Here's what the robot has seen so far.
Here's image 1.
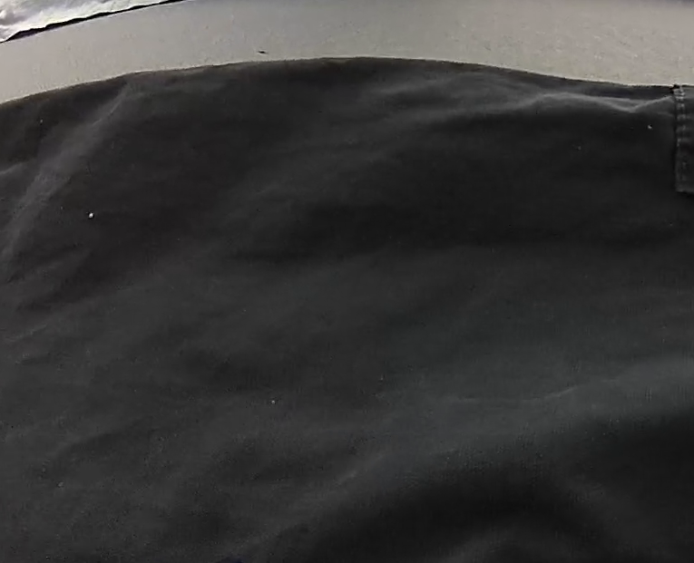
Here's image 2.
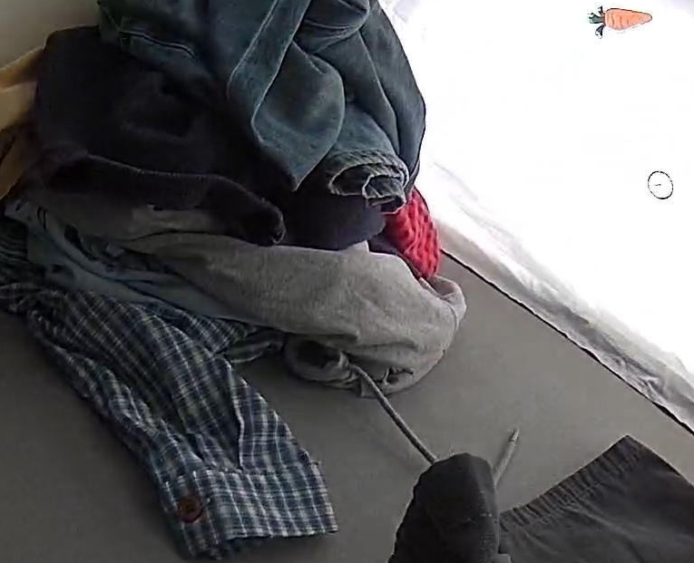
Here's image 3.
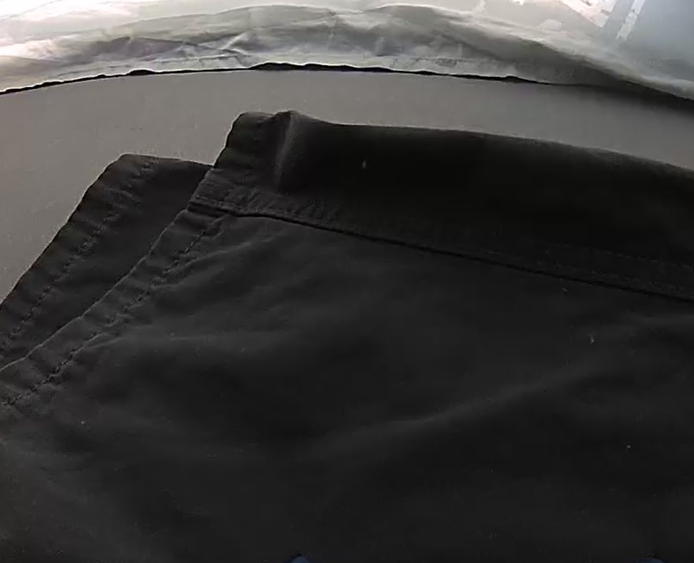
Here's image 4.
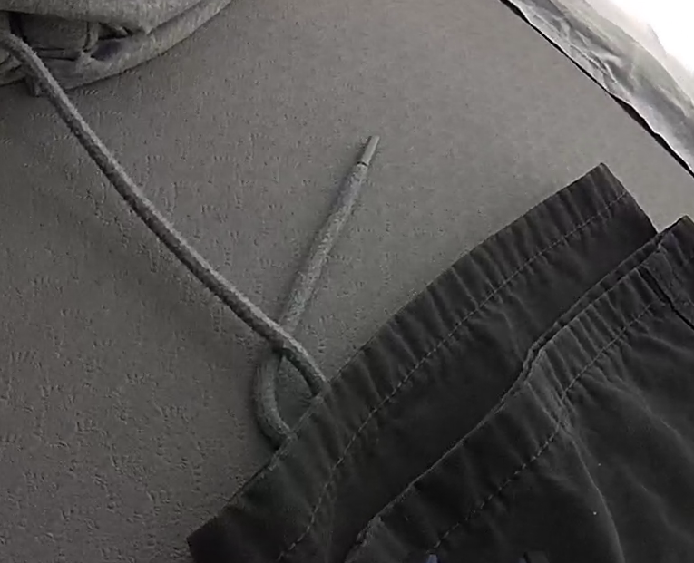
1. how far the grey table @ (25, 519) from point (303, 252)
12.4 centimeters.
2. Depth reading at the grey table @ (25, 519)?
14.7 centimeters.
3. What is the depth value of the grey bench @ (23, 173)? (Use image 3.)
36.4 centimeters.
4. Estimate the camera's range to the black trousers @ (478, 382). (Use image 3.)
18.1 centimeters.
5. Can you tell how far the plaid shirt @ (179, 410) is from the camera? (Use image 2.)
42.2 centimeters.
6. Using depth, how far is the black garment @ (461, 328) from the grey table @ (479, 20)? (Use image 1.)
19.5 centimeters.
